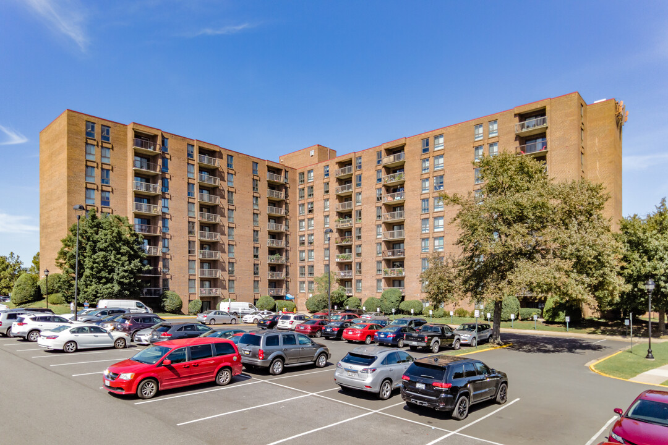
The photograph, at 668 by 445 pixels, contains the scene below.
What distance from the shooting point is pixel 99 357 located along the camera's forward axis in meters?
20.6

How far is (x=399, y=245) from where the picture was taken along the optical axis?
201 feet

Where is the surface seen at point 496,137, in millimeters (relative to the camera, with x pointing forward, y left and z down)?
(52031, -19758, -10310)

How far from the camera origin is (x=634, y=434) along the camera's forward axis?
8266 mm

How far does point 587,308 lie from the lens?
4719 centimetres

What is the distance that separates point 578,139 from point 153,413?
49103 millimetres

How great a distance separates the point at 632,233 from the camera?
3531 cm

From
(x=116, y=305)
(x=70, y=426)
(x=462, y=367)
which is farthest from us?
(x=116, y=305)

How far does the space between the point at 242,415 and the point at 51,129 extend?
56.4 m

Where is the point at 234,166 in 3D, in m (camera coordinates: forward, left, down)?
(64.75, 14.98, -8.44)

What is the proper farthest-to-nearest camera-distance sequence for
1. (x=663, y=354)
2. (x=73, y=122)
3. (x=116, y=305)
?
(x=73, y=122), (x=116, y=305), (x=663, y=354)

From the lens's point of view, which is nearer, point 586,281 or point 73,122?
point 586,281

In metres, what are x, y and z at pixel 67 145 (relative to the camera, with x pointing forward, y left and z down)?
(49.53, 30.80, -8.89)

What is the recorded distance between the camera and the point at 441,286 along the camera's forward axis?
30.0 m

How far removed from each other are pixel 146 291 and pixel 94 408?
45.2 meters

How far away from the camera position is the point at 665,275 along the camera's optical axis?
3284 cm

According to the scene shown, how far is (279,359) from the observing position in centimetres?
1756

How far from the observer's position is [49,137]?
54.4 meters

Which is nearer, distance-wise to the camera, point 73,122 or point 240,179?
point 73,122

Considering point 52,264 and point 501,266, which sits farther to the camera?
point 52,264

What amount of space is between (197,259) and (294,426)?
2015 inches

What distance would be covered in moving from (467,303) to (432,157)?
64.1ft

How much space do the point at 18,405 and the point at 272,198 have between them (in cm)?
5838
